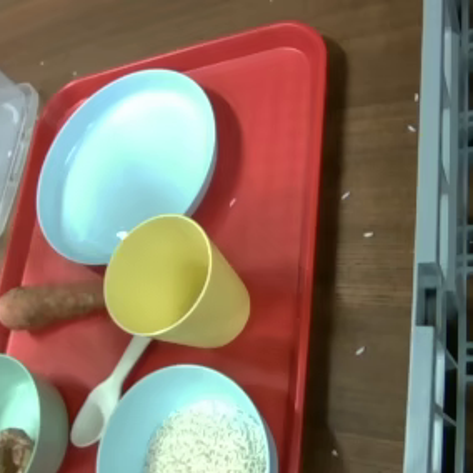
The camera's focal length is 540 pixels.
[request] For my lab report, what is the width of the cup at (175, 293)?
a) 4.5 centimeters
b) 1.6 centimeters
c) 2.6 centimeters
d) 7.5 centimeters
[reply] d
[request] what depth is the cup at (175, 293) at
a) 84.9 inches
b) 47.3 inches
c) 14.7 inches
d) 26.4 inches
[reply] c
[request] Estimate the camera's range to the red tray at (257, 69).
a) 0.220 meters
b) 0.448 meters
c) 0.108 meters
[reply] b
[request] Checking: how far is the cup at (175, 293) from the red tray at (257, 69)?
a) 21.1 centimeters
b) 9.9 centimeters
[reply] a
